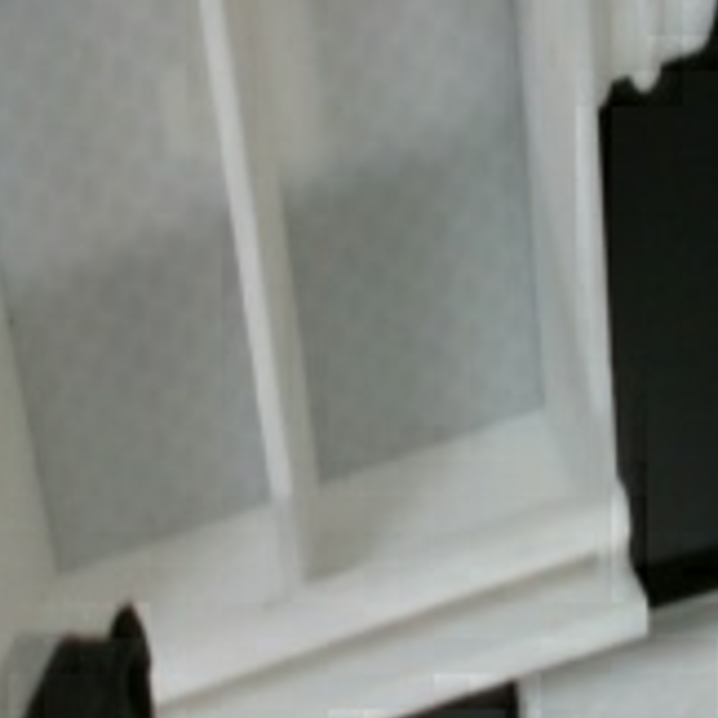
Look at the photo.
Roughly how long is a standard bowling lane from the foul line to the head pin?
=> It is about 18.3 metres, or 60 feet, from the foul line to the head pin.
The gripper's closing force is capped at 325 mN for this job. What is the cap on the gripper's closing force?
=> The closing force is capped at 325 mN.
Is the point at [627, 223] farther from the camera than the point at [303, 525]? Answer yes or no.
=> Yes
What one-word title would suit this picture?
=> Compartments
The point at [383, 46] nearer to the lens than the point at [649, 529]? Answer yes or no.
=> Yes
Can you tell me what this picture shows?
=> It is a blurry, tilted close-up of a white frame with a divider between grey panels, with dark areas around its edges.
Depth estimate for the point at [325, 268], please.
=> Roughly 16.7 cm
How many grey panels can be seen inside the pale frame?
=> Two grey panels
